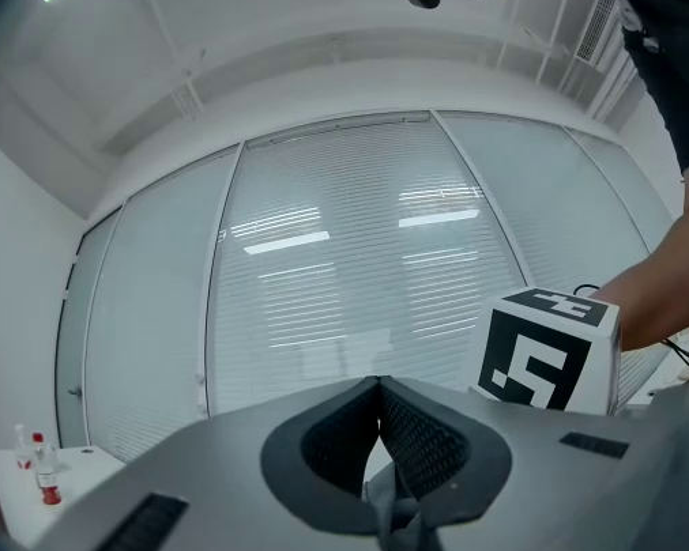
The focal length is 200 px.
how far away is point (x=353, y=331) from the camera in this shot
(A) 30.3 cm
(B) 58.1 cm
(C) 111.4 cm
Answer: B
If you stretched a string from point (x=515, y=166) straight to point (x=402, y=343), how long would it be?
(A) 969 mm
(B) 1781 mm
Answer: A
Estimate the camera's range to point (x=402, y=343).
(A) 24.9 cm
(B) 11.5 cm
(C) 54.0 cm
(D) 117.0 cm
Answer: C
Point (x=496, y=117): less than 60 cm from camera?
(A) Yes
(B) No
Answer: B
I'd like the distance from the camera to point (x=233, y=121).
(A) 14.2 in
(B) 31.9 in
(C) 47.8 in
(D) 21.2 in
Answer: C
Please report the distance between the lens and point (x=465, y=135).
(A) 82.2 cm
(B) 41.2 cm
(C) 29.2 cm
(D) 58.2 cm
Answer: A
